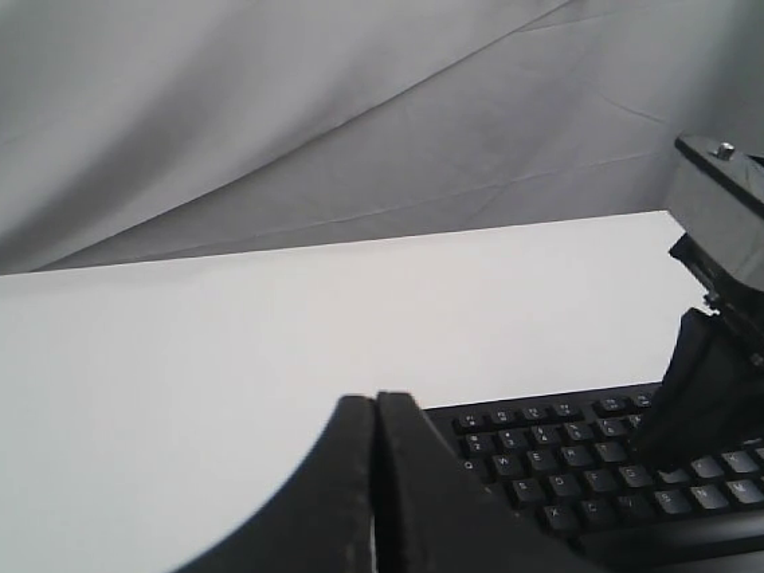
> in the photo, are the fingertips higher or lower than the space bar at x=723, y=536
higher
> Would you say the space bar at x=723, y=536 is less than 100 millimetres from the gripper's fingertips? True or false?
false
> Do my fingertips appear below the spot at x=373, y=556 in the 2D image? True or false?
false
